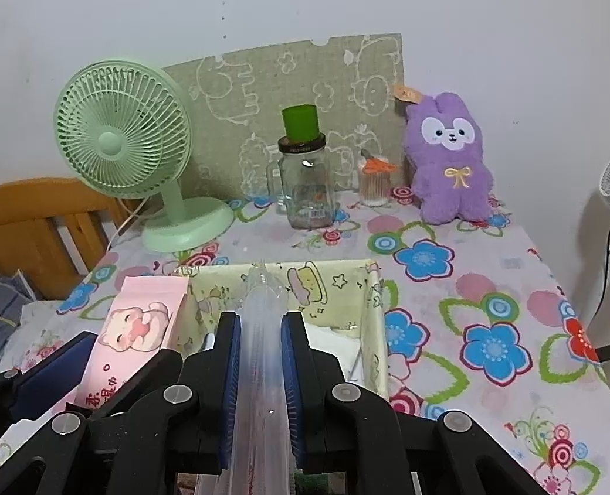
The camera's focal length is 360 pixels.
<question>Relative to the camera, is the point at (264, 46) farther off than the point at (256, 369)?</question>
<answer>yes</answer>
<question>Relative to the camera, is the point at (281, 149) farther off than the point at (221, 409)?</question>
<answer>yes</answer>
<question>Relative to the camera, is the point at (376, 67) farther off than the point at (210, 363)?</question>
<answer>yes</answer>
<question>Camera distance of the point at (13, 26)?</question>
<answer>49.5 cm from the camera.</answer>
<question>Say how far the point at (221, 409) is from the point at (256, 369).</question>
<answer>Approximately 3.8 cm.</answer>
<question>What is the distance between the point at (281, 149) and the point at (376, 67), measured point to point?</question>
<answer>Roughly 23.5 cm in a straight line.</answer>
